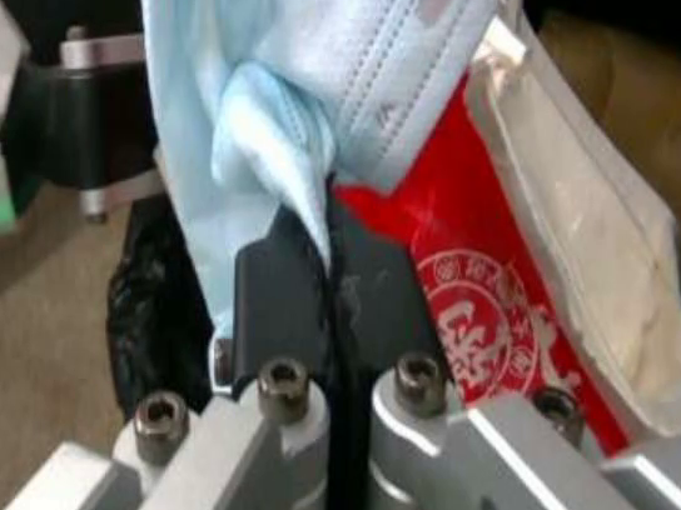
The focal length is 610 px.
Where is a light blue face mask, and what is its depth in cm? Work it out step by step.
Pixel: (316, 24)
Edges: (149, 75), (475, 45)
Size in pixels = √((475 - 149)² + (75 - 45)²) = 327 px
Real size ≈ 6.3 cm
Depth = focal length × real size / size in pixels = 610 × 6.3 / 327 = 11.8 cm
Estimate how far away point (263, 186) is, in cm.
12.6
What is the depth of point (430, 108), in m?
0.119
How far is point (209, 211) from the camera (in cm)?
13.4
